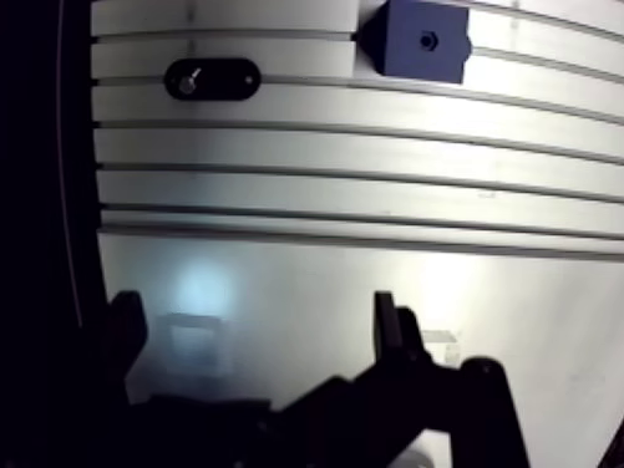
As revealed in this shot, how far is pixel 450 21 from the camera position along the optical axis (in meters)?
0.389

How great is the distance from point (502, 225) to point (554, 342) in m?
0.194

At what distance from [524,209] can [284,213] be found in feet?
0.925

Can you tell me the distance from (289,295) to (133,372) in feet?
0.863

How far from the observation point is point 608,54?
17.56 inches

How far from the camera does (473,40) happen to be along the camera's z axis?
1.494 ft

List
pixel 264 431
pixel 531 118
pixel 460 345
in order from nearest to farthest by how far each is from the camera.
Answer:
pixel 264 431
pixel 531 118
pixel 460 345

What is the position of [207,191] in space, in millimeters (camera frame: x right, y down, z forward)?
(-119, -49, 533)

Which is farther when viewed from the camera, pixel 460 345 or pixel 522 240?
pixel 460 345

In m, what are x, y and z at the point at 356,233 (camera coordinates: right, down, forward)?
(0.051, -0.001, 0.547)

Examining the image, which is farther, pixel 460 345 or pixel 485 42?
pixel 460 345

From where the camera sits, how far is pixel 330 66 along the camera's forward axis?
1.563ft

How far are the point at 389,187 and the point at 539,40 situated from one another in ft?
0.791

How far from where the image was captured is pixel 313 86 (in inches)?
19.15

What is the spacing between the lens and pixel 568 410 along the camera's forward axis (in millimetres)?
623

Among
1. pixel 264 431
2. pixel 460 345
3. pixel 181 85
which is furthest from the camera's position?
pixel 460 345

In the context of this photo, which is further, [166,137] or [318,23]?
[166,137]

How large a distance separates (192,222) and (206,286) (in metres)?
0.080

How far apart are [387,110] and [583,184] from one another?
257 millimetres

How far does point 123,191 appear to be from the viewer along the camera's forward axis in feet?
1.762

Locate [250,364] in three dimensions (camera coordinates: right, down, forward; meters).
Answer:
(-0.081, 0.169, 0.605)

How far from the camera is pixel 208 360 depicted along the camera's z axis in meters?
0.605

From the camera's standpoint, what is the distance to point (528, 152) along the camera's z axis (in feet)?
1.635
